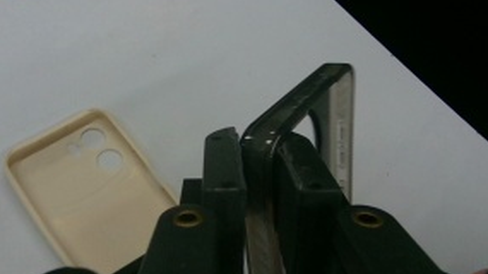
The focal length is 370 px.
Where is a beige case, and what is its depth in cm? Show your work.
Location: (91, 192)
Edge pixels: (41, 228), (139, 154)
Apparent span = √((139 - 41)² + (228 - 154)²) = 123 px
Real span ≈ 8.2 cm
Distance = focal length × real span / apparent span = 370 × 8.2 / 123 = 24.7 cm
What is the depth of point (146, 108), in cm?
30.2
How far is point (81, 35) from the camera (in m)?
0.317
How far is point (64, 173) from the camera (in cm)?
25.7
